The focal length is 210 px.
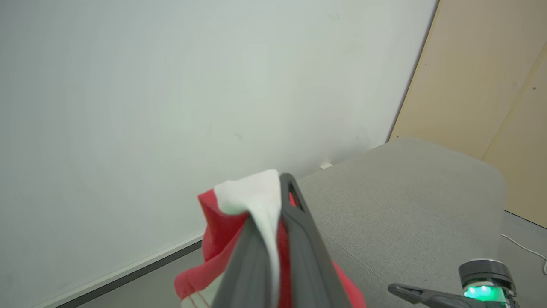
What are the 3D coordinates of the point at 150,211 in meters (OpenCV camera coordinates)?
(-0.372, 0.146, 0.622)

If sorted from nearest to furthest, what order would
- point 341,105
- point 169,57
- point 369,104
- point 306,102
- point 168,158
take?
point 169,57 → point 168,158 → point 306,102 → point 341,105 → point 369,104

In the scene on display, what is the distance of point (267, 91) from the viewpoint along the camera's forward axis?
0.719m

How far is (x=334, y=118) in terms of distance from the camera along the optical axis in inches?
41.47

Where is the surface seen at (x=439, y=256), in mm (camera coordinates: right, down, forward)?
(378, 214, 461)

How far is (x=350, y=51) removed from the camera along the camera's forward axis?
909 millimetres

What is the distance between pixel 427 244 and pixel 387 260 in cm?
12.2

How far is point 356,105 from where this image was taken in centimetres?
113.8

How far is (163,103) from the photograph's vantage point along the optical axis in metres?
0.527

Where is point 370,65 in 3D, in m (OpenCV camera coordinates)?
(0.502, -0.502, 1.063)

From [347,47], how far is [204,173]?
0.791 meters

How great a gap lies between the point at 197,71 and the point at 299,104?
1.413ft

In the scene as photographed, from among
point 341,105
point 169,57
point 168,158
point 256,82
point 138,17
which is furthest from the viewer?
point 341,105

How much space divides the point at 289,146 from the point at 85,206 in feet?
2.300

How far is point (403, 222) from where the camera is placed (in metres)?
0.540

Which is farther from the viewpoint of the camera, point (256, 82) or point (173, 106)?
point (256, 82)

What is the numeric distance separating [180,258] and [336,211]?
607mm

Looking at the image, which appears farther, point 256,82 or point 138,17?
point 256,82

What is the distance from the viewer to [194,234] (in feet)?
2.530

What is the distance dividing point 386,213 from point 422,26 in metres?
1.359

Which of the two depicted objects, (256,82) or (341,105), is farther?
(341,105)

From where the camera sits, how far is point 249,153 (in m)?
0.785

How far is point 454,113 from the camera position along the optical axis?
4.330 ft
